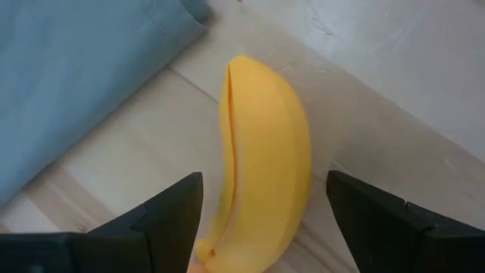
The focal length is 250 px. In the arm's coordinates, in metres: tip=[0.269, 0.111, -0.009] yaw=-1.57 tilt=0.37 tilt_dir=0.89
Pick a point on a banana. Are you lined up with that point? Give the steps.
Banana: pixel (245, 243)
Where the gripper would land: (267, 180)
Error right in the picture ~ -0.004 m
Error up in the picture ~ -0.019 m
Picture right, in the arm's axes = (cos(yaw), sin(yaw)) = (cos(-1.57), sin(-1.57)) = (0.001, -1.000)
Picture up, in the arm's axes = (-sin(yaw), cos(yaw)) = (1.000, 0.001)
Move = error right * picture right + error up * picture up = -0.004 * (0.001, -1.000) + (-0.019) * (1.000, 0.001) = (-0.019, 0.004) m
Goal = tip + move = (0.269, 0.111) + (-0.019, 0.004) = (0.250, 0.115) m
Distance to move = sqrt((-0.019)**2 + 0.004**2) = 0.019 m
Lined up (within 0.02 m)? 0.019 < 0.02, so yes
